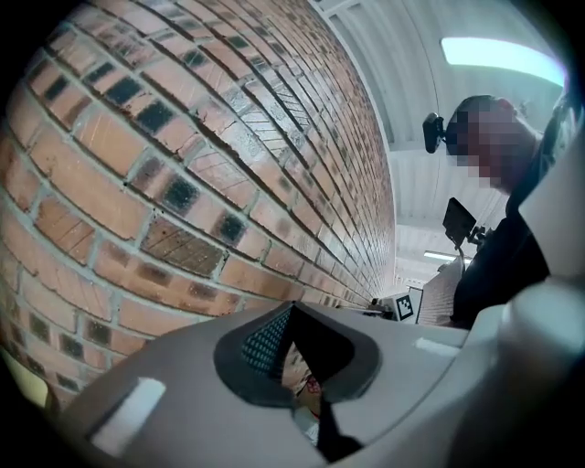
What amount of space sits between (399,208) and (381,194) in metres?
1.90

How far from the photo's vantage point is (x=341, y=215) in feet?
1.55

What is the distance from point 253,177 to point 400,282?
669.9cm

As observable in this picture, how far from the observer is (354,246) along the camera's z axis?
0.60 meters

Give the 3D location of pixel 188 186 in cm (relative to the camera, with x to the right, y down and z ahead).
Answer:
(-14.2, -6.5, 15.8)

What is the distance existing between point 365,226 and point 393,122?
149.2 centimetres

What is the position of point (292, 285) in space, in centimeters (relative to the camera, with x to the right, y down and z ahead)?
(-0.1, 13.1, 33.1)

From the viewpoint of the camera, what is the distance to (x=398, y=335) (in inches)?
1.95

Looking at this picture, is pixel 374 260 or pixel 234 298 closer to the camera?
pixel 234 298

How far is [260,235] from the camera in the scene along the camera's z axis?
0.25 meters

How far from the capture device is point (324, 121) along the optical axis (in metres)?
0.35

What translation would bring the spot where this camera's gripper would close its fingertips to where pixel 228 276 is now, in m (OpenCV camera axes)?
(-0.117, 0.020, 0.105)

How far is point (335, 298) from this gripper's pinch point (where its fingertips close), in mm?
519

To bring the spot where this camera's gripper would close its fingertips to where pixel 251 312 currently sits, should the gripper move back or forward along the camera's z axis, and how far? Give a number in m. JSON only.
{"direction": "back", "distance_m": 0.024}

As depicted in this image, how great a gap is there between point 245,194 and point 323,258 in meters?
0.30

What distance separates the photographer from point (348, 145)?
0.48m

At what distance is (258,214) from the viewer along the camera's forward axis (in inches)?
9.58

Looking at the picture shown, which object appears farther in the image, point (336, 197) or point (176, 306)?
point (336, 197)

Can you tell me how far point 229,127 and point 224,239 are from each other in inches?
7.21

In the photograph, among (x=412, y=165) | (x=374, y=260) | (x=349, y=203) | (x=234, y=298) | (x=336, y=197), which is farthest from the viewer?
(x=412, y=165)

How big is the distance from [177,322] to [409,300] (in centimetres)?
47.2

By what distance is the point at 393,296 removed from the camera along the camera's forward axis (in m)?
0.26

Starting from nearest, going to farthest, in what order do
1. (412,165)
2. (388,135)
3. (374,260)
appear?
1. (374,260)
2. (388,135)
3. (412,165)

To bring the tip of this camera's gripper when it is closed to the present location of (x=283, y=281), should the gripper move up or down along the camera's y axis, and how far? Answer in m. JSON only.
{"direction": "down", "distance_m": 0.060}

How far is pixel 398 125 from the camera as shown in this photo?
1.10 metres

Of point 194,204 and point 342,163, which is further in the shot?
point 342,163

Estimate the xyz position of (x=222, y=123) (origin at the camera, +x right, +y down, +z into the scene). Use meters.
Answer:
(-0.111, -0.174, 0.171)
